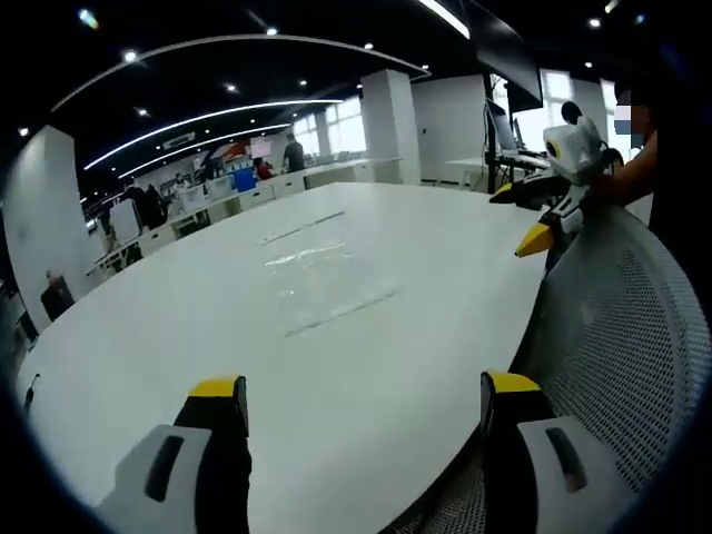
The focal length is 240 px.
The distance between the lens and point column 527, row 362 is 20.4 centimetres.
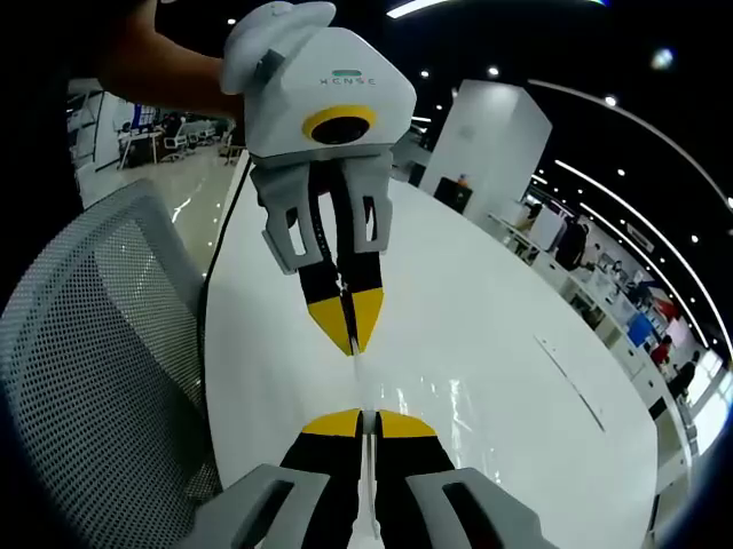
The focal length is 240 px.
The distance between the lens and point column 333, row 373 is 22.6 centimetres.
